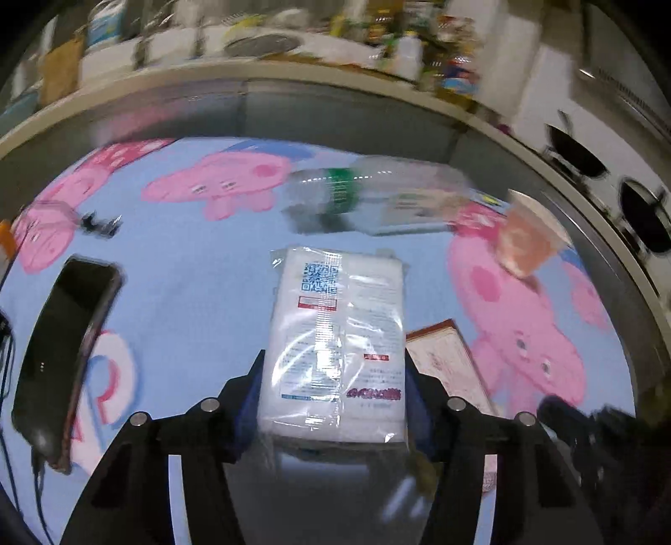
quick check: the point at x=139, y=139 or the point at x=274, y=293 closer to cam? Answer: the point at x=274, y=293
Need depth of the point at x=197, y=229 from the camera. No need to be exact. Answer: 8 inches
In this picture, how far from the camera is the point at x=302, y=291? No need to be exact. Answer: 5 inches
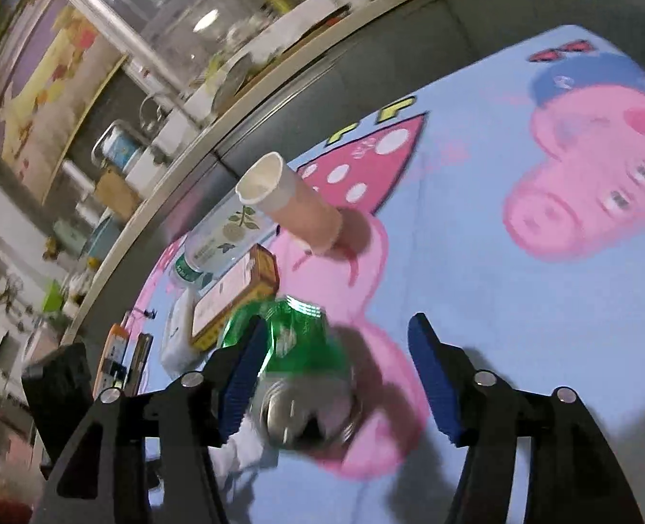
quick check: the point at x=390, y=119 or the point at x=243, y=449 closer to cam? Answer: the point at x=243, y=449
Need depth of the point at x=385, y=44 from the camera. No need to be exact. Answer: 23 inches
In this picture, how far from the camera is the point at x=412, y=145? No need to be exact. Answer: 10 inches
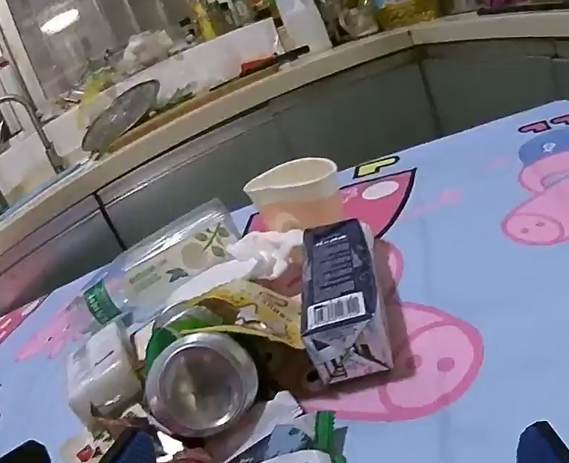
quick check: the point at x=85, y=200 or the point at x=525, y=21 closer to cam? Answer: the point at x=525, y=21
Need depth of the point at x=12, y=277 from the camera. No need to be exact. Answer: 32 inches
In this picture, how far from the camera is the point at x=389, y=300? No need to be exact. Answer: 12 inches
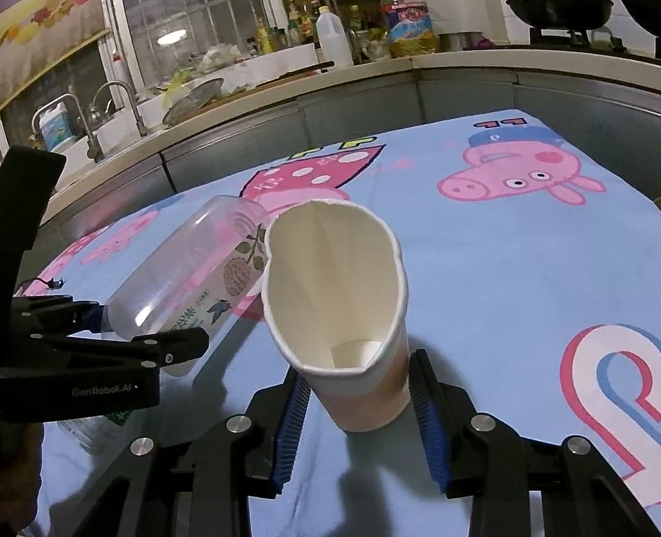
quick check: the point at x=281, y=444 or the point at x=150, y=90 closer to cam? Answer: the point at x=281, y=444
Need depth of the point at x=207, y=146 from the camera. No need to be exact. Answer: 31 inches
In this picture, how far from the camera is the point at x=518, y=94? No need to be exact. Answer: 22 inches
